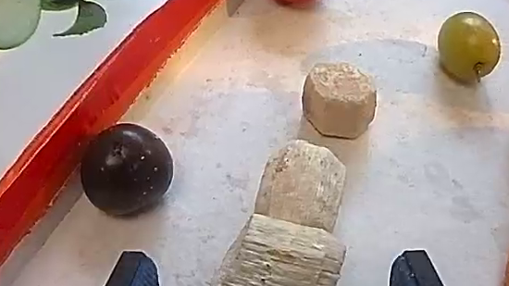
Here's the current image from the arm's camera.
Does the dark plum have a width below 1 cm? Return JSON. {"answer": false}
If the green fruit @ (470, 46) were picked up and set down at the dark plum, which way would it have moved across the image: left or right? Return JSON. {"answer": "left"}
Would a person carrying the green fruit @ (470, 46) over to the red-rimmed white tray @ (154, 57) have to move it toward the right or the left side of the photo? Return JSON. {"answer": "left"}
